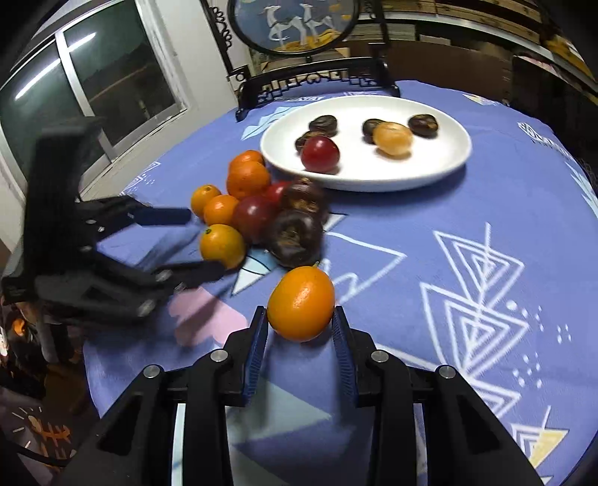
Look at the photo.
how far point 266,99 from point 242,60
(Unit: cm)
114.8 centimeters.
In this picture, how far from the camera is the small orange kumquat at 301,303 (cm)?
10.7 centimeters.
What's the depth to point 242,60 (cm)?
111.4 centimeters.
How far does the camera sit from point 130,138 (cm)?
92.9 centimeters.
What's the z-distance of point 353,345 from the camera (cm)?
8.3 centimeters.
